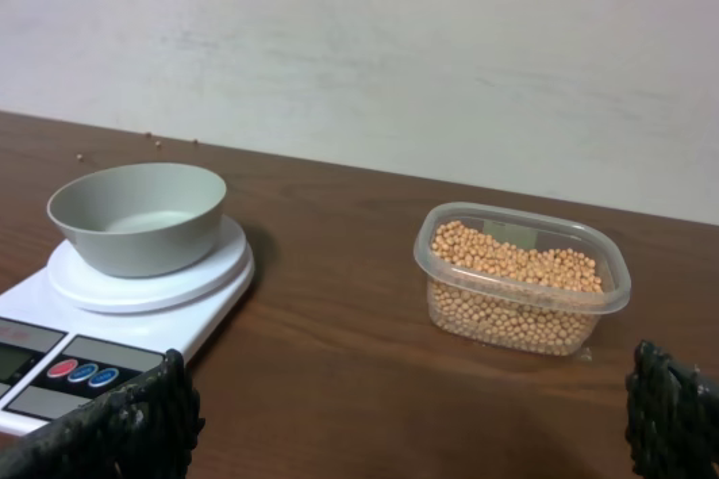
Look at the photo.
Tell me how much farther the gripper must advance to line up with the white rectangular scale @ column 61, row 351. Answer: 15.4 centimetres
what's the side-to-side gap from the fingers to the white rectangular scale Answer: 22.4 centimetres to the left
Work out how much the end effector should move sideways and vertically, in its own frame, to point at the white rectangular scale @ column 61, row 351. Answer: 22.4 centimetres to the left and 11.1 centimetres down
